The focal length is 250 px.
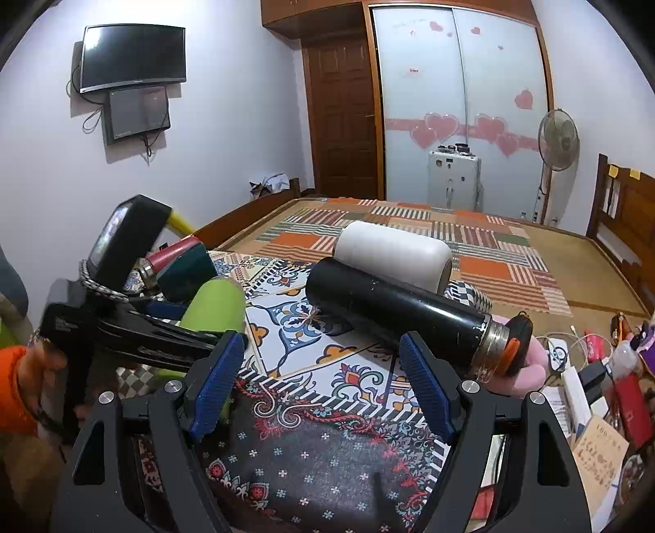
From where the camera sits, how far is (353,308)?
0.239 meters

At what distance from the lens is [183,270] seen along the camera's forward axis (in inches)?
12.48

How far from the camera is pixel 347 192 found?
9.342 feet

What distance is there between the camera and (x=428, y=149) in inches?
69.02

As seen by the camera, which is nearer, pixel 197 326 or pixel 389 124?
pixel 197 326

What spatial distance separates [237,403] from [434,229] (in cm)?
99.5

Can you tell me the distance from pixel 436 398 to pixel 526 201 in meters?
2.320

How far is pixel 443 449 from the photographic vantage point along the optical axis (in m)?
0.138

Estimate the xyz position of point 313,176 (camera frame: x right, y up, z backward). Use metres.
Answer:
(-0.083, 1.159, -2.915)

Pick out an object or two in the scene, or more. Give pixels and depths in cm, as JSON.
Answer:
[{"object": "black flask", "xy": [393, 312], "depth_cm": 21.2}]

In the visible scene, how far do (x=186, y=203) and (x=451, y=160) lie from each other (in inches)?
69.57

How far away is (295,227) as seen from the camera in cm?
108.6

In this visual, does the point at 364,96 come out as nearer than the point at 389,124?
No

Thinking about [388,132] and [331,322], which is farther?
[388,132]

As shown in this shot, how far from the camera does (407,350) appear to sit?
4.14 inches

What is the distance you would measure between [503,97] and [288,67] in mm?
2180

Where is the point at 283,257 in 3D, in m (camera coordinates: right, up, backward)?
(-0.124, 0.049, -0.853)

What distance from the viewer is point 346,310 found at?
24.6cm
